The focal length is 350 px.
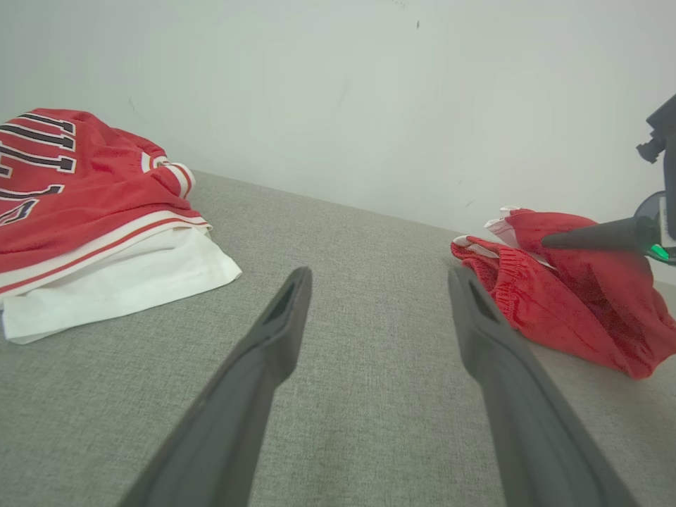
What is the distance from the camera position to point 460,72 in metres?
0.52

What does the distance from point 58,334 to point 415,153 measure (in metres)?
0.53

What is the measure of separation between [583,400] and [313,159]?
51.6 cm

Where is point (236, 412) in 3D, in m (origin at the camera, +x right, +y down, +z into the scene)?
(-0.019, 0.030, 0.064)

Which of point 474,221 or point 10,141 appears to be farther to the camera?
point 474,221

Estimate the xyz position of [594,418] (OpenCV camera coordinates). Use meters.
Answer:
(0.189, 0.122, 0.220)

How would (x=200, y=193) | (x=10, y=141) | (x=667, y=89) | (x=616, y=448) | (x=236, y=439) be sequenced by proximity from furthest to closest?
(x=667, y=89) → (x=200, y=193) → (x=10, y=141) → (x=616, y=448) → (x=236, y=439)

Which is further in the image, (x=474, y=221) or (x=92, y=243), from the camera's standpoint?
(x=474, y=221)

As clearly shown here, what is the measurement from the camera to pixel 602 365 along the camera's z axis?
10.50 inches

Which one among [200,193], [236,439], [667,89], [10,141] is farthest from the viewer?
[667,89]

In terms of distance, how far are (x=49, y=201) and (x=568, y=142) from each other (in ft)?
2.30

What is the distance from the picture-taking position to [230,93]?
56.1cm

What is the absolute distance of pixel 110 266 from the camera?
24.0 centimetres

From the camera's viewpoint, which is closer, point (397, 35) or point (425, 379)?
point (425, 379)

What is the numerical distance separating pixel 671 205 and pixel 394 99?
44.6 centimetres

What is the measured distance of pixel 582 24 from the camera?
0.47m

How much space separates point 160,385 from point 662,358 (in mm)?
365

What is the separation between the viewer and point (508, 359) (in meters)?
0.07

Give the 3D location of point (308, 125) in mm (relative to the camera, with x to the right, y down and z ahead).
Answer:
(-47, -212, 577)

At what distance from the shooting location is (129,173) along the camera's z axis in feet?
1.00

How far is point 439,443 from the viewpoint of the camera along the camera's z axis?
19.1 centimetres

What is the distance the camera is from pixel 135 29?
0.53 m

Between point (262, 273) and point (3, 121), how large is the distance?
638mm
